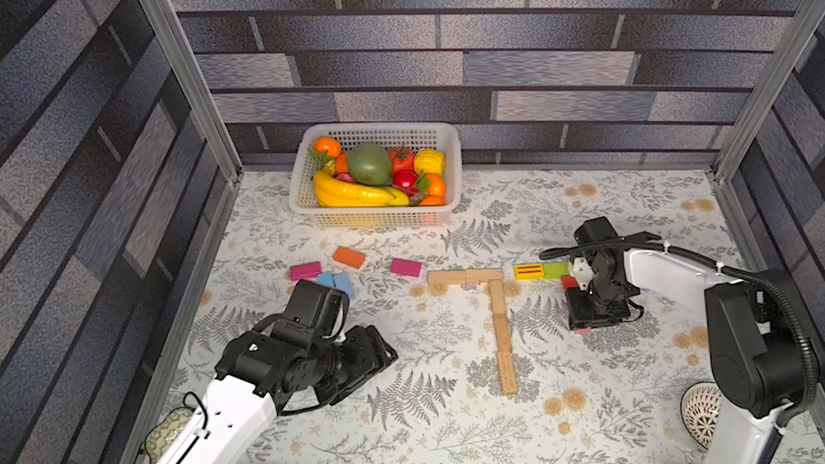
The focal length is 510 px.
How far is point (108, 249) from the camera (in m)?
0.829
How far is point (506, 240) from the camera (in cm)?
110.2
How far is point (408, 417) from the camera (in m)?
0.868
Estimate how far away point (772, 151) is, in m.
1.101
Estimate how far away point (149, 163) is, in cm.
94.0
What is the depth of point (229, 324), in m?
0.977
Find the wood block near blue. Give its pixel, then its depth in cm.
(498, 302), 100.2 cm
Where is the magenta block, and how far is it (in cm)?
(396, 266), 104.9 cm
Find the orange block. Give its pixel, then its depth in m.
(350, 258), 1.073 m
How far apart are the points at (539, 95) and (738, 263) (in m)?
0.547
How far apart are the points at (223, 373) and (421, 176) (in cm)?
66.7
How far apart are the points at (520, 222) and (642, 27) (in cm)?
46.4
